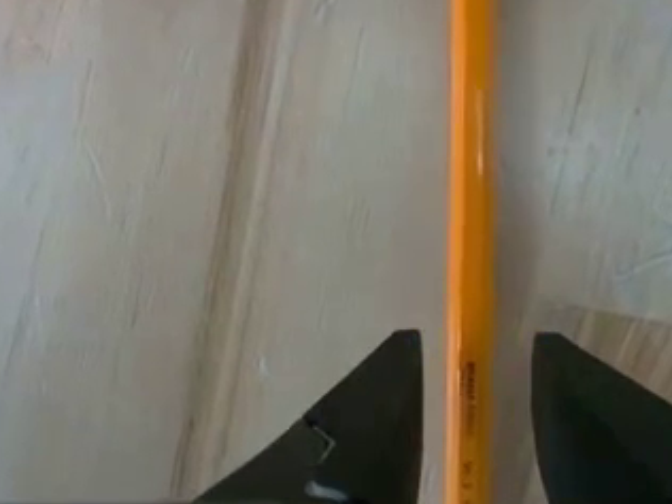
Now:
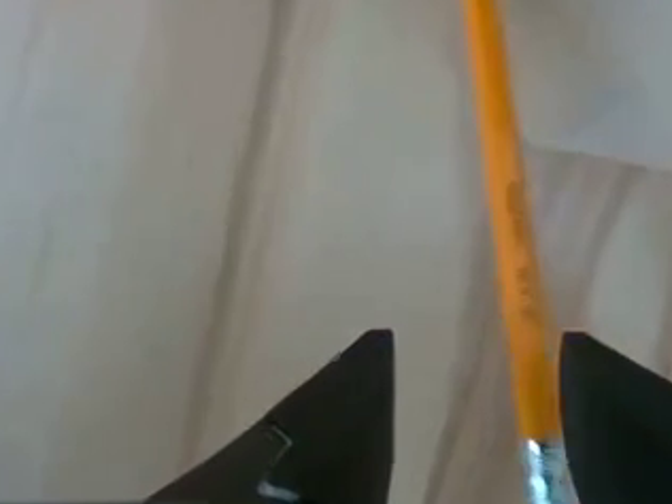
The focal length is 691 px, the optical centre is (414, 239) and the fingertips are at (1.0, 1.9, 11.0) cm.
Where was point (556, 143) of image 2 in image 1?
[597, 303]
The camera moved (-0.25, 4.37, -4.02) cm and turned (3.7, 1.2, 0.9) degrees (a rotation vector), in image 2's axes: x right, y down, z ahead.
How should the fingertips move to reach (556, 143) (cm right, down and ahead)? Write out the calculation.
In image 1: (597, 303)
Lens distortion: small
Corrected for the turn = (597, 303) rotated by (-3.7, -1.2, -0.9) degrees = (584, 345)
Disparity in y = 345 - 143 = 202 px
Pixels from centre = 345 - 239 = 106 px
Depth = (focal length · move down - pixels from centre · move ahead) / disparity = (691 · 4.37 - 106 · (-4.02)) / 202 = (3019.67 - (-426.12)) / 202 = 3445.79 / 202 = 17.1 cm
Right of the camera = (x - centre x) · depth / focal length = (556 - 414) · 17.1 / 691 = 3.5 cm
Down from the camera = (y - centre y) · depth / focal length = (143 - 239) · 17.1 / 691 = -2.4 cm
Offset = (right, down, depth) - fingertips = (3.5, -2.4, 17.1) - (1.0, 1.9, 11.0) = (2.5, -4.3, 6.1) cm
Would the fingertips close on that exact spot? no
